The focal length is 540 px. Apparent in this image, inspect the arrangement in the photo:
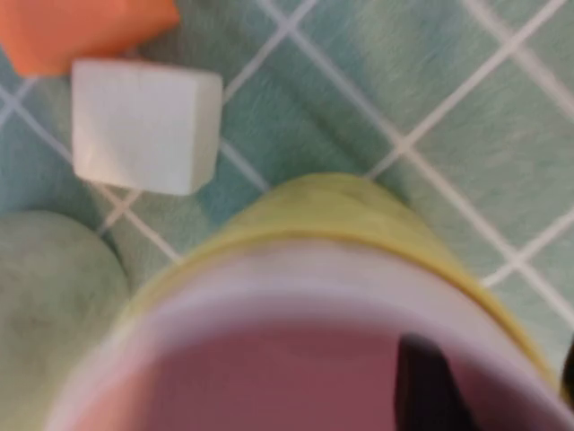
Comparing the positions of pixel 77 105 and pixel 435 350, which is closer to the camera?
pixel 435 350

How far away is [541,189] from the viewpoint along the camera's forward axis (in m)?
0.186

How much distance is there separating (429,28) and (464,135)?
0.037m

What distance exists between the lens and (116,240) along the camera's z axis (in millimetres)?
212

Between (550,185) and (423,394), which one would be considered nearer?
(423,394)

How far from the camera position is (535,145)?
183 mm

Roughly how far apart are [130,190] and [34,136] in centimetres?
4.2

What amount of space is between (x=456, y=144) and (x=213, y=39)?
0.297 ft

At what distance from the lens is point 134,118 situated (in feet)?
0.500

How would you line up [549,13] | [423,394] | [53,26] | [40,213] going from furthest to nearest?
1. [40,213]
2. [549,13]
3. [53,26]
4. [423,394]

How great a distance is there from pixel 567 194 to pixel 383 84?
0.072 meters

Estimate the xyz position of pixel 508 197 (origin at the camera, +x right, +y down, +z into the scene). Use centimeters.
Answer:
(7.9, -0.9, 18.8)

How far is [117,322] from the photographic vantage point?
0.649 ft

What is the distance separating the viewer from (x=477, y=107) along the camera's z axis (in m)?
0.182

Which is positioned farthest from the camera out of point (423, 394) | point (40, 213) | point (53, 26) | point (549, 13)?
point (40, 213)

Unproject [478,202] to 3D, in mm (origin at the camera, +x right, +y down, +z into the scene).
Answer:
(69, -7, 189)

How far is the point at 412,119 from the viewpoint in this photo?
0.610ft

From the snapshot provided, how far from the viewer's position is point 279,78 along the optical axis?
18.8 centimetres

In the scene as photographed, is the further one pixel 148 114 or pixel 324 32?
pixel 324 32

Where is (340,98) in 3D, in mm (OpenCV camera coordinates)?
(21, -43, 187)

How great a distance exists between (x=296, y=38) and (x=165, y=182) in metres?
0.069

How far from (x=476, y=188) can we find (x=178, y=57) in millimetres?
113

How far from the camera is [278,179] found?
197 mm
